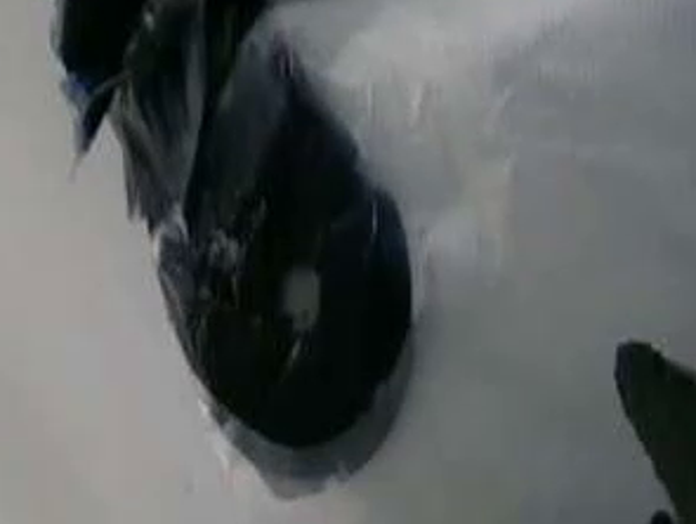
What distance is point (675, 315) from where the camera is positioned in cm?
14.4

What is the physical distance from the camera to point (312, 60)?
170 mm

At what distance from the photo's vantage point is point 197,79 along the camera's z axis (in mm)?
169

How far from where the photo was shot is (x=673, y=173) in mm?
136

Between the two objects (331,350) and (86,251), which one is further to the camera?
(86,251)

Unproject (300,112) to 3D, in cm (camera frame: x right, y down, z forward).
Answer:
(-1.1, -2.4, 16.9)

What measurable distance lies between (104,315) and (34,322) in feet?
0.17

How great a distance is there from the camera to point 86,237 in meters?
0.26

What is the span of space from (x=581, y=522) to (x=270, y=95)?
9.2 cm

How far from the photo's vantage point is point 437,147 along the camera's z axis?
16.0cm

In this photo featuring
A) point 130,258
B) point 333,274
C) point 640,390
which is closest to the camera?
point 640,390

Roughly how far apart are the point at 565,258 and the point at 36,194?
0.19 metres

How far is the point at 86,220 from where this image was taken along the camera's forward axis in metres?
0.26

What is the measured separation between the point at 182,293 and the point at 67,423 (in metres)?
0.17

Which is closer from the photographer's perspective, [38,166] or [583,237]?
[583,237]

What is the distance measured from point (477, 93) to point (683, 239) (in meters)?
0.04

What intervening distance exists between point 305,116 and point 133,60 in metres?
0.04

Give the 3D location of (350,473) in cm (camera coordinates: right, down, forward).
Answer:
(0.0, 3.6, 17.3)

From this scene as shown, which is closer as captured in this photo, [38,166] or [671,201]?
[671,201]

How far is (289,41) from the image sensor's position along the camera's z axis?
171 mm

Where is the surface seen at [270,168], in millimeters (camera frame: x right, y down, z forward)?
(-18, -15, 170)

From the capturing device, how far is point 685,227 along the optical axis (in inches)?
5.43

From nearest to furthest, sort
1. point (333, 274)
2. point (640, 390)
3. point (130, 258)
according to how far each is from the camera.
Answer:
point (640, 390) → point (333, 274) → point (130, 258)
